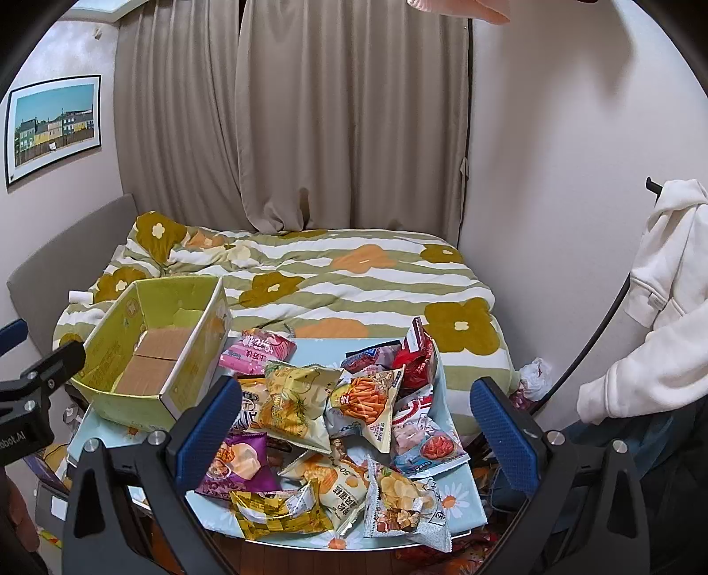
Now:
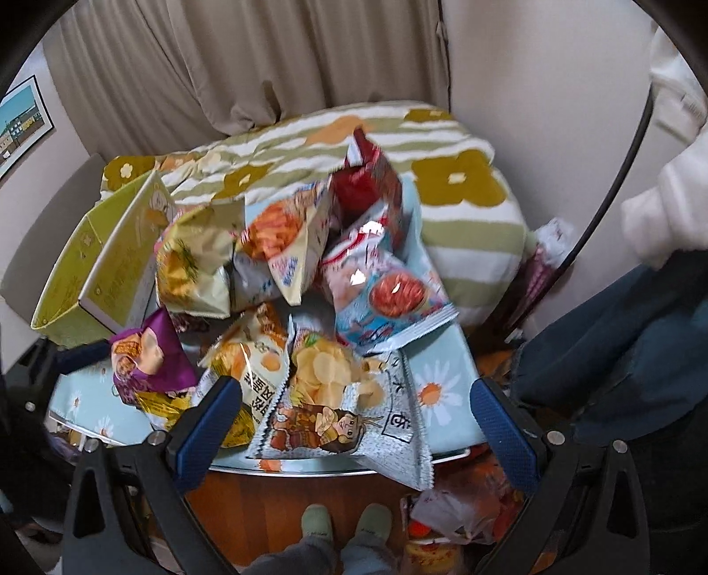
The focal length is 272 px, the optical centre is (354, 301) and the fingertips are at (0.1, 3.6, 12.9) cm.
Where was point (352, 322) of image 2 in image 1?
[407, 461]
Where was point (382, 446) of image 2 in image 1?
[429, 528]
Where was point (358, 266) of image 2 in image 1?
[414, 428]
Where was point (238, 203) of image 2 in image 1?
[337, 371]
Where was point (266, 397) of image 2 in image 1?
[348, 503]
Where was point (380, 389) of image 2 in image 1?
[432, 499]
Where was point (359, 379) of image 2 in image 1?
[420, 495]
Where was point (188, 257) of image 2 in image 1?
[300, 406]
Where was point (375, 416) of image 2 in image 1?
[427, 513]
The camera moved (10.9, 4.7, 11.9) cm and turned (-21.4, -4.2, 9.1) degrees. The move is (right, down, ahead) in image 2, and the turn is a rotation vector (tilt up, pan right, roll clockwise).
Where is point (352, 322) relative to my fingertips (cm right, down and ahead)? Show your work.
Match in image 1: (407, 461)
Lens distortion: too large to triangulate
Depth ≈ 20.5 cm
Right of the camera = (x - centre x) · depth / focal length = (352 - 354) · 20.5 / 272 = -0.2 cm
Down from the camera = (y - centre y) · depth / focal length = (322 - 301) · 20.5 / 272 = 1.6 cm
Offset = (right, down, depth) - fingertips = (-0.2, 1.6, 20.5) - (0.1, 3.6, 12.9) = (-0.3, -2.0, 7.6) cm
Is that point where the fingertips would close? no
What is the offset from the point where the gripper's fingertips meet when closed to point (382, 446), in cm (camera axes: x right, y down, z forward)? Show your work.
Match in image 1: (429, 528)
Lens distortion: too large to triangulate
Depth ≈ 14.7 cm
Right of the camera ≈ 1.7 cm
Down from the camera ≈ 8.7 cm
Offset = (right, down, depth) - fingertips = (1.7, 8.7, 14.7) - (0.1, 3.6, 12.9) = (1.6, 5.1, 1.8) cm
Is that point where the fingertips would close? no
